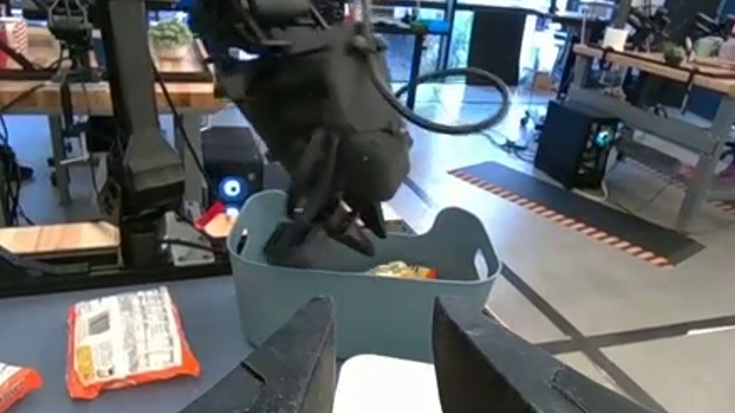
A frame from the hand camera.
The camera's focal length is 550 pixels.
Question: camera to point (405, 69) distance pls
Answer in metres. Roughly is fine.
Answer: 4.7 m

Question: Estimate the camera's range to point (64, 177). Answer in metres. Roughly is fine.
Answer: 2.4 m

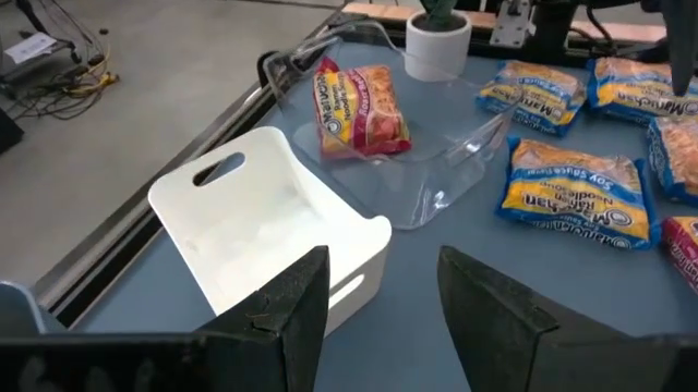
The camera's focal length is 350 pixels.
Question: camera to point (476, 85) distance pls
Answer in metres. Roughly is fine.
Answer: 0.5 m

Question: Estimate the camera's range to point (377, 92). Answer in metres. Roughly is fine.
Answer: 0.4 m

